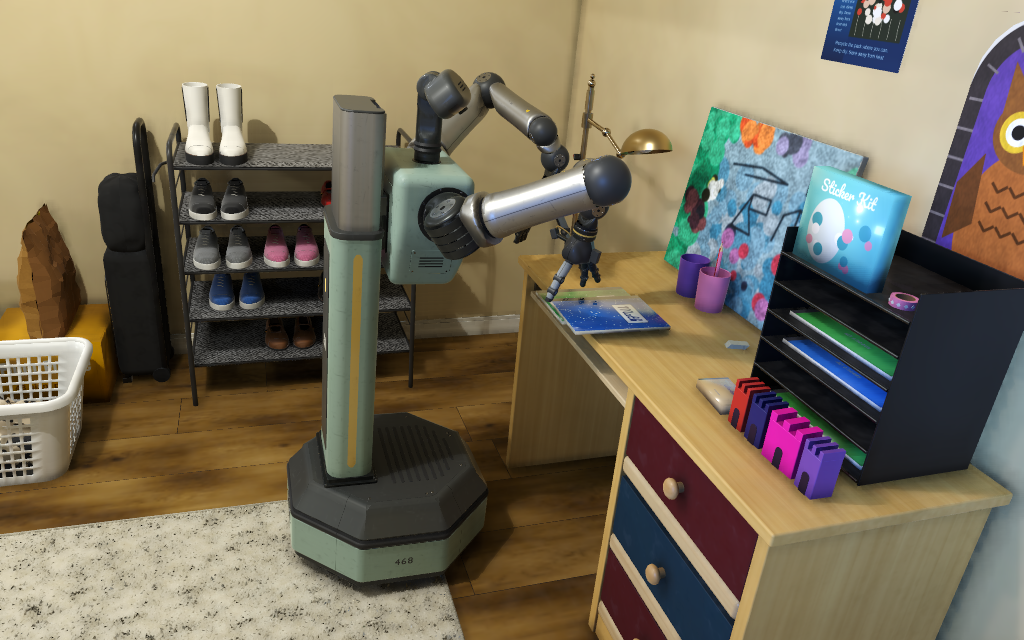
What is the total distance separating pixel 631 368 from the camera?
64.26 inches

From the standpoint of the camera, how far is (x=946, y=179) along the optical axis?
143.7cm

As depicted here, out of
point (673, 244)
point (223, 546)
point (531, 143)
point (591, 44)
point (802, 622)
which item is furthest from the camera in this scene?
point (531, 143)

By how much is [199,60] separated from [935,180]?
91.59 inches

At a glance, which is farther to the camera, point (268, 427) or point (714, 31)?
point (268, 427)

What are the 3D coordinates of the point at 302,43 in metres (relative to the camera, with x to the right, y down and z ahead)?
(-0.752, -0.993, 2.705)

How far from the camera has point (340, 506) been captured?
1.907m

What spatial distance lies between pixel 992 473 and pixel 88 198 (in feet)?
9.292

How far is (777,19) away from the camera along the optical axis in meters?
1.870

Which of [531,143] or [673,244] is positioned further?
[531,143]

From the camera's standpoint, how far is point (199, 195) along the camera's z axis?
249.9cm

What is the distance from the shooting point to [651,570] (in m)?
1.529

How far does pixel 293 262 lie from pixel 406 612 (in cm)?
131.2

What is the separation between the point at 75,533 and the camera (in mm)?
2067

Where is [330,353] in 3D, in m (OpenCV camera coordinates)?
(-0.437, 0.081, 1.812)

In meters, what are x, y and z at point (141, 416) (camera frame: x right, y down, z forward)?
(-1.286, 0.335, 2.616)

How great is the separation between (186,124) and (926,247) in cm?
239.6

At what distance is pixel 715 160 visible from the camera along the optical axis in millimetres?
2092

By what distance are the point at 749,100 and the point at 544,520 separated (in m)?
1.337

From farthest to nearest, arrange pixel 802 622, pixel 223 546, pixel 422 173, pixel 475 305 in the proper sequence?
1. pixel 475 305
2. pixel 223 546
3. pixel 422 173
4. pixel 802 622

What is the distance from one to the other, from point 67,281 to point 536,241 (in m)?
1.811

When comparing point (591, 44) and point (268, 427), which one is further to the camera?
point (591, 44)

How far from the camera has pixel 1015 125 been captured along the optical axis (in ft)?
4.269
